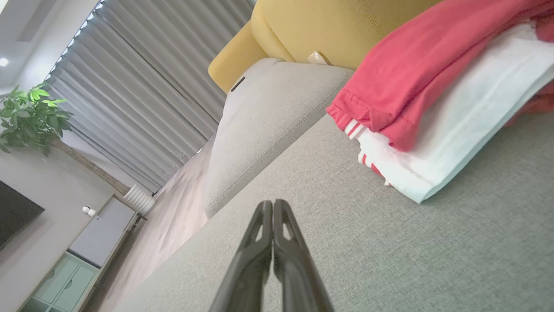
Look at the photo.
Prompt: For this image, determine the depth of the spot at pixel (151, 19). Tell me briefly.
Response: The spot at pixel (151, 19) sits about 329.8 centimetres away.

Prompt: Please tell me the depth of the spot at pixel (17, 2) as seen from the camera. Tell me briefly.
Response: Roughly 252.6 centimetres from the viewpoint.

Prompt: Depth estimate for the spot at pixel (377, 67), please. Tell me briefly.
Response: I'd say 23.8 centimetres.

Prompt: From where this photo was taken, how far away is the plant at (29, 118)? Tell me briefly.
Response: Around 265.8 centimetres.

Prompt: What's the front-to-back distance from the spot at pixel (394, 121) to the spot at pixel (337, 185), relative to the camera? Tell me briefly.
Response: by 6.3 centimetres

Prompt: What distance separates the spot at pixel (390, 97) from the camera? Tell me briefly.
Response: Approximately 20.4 centimetres.

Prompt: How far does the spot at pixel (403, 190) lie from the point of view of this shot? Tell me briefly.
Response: Close to 18.5 centimetres.

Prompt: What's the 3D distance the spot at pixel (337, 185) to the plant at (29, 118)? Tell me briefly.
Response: That's roughly 366.6 centimetres.

